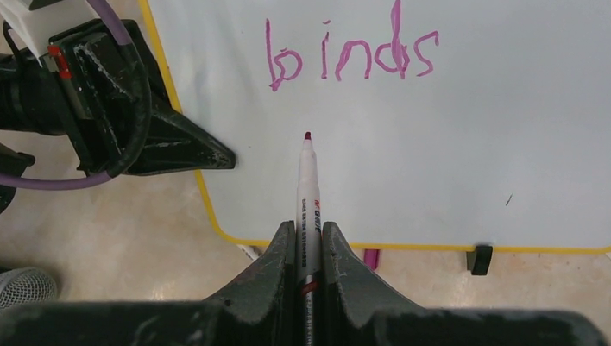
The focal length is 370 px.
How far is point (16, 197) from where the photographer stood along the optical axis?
41.3 centimetres

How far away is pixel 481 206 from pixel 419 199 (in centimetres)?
4.7

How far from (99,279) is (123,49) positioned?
27.8 cm

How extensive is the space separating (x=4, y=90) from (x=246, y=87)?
0.543 ft

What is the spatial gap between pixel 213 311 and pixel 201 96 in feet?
0.831

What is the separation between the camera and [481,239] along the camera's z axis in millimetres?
298

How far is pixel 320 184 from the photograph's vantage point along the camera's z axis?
29.4 cm

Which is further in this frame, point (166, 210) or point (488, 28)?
point (166, 210)

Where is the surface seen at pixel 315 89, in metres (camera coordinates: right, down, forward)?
(0.007, -0.056, 0.251)

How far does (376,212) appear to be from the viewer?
0.300 meters

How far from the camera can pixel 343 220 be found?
1.021 ft

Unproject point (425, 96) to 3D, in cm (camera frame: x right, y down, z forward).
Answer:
(7.8, -5.0, 24.0)

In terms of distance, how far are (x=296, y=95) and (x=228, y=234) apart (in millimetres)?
155

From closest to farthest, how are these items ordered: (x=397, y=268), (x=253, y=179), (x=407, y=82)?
(x=407, y=82) → (x=253, y=179) → (x=397, y=268)

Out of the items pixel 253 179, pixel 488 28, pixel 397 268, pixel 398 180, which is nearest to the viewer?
pixel 488 28

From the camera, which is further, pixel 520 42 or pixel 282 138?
pixel 282 138

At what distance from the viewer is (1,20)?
0.463 m

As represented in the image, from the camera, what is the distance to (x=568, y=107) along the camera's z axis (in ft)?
0.747

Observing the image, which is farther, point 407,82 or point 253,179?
point 253,179

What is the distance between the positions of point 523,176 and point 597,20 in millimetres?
107

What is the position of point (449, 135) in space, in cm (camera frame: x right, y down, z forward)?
(9.9, -2.6, 25.2)

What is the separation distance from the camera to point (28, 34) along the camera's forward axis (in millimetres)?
225

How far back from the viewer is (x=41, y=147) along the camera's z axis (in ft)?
1.381
